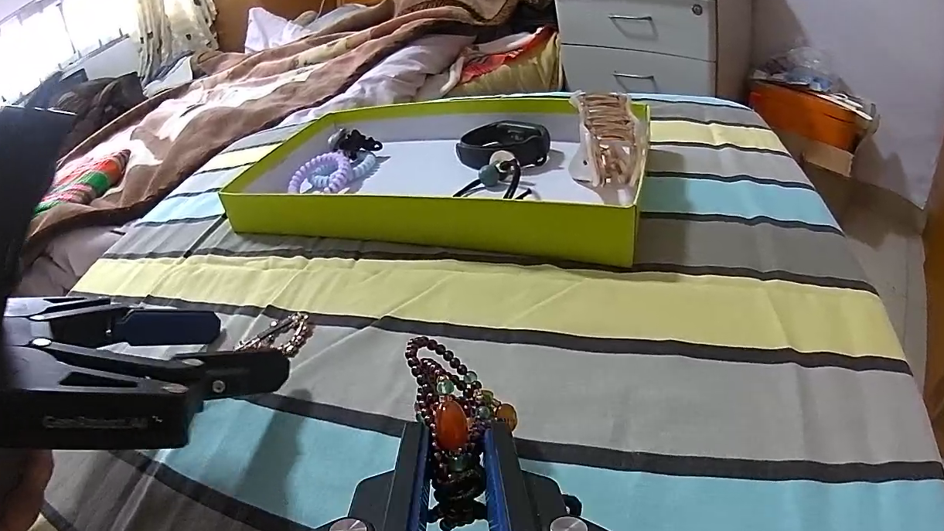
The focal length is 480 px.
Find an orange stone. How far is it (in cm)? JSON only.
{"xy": [448, 419], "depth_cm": 12.0}
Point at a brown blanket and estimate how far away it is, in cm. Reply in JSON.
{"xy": [186, 143], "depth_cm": 72.9}
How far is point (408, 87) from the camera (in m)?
0.828
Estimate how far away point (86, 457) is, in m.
0.187
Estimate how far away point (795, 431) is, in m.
0.136
